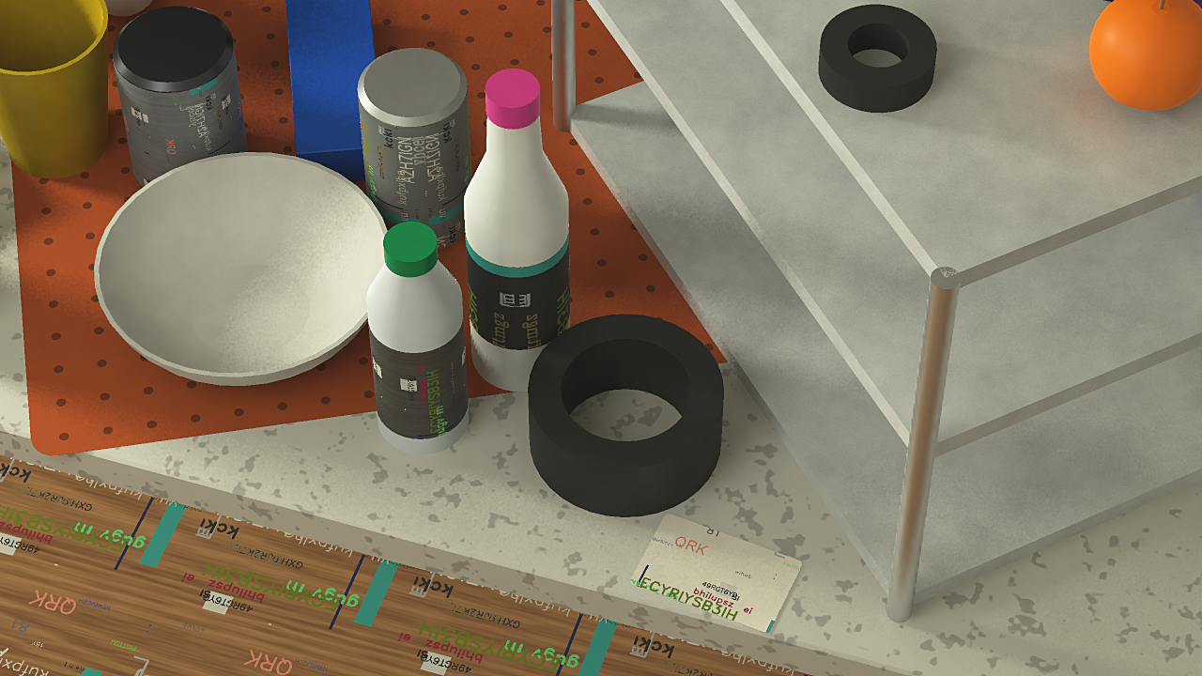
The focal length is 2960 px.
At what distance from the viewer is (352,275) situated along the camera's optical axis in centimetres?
181.5

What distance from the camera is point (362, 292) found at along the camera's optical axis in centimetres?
179.9

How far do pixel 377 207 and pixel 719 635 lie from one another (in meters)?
0.354

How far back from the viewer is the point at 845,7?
1.572m

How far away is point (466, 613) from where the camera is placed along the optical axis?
9.204ft

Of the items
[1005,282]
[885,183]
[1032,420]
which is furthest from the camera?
[1032,420]

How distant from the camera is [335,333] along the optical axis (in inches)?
70.50

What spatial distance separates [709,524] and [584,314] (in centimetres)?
17.5

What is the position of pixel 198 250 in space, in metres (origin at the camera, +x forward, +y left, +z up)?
(1.837, 0.250, 0.055)

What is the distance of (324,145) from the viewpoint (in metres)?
1.865

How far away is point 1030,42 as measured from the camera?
155.5 centimetres

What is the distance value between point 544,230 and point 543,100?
0.275m

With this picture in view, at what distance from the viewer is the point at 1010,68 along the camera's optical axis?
60.77 inches

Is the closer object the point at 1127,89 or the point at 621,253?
the point at 1127,89

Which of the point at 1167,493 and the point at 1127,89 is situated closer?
the point at 1127,89

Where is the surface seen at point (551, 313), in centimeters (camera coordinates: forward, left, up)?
(173.4, 2.9, 1.5)

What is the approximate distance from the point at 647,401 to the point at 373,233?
198 millimetres

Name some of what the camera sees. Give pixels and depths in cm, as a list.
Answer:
- bowl (240,268): 183.6 cm
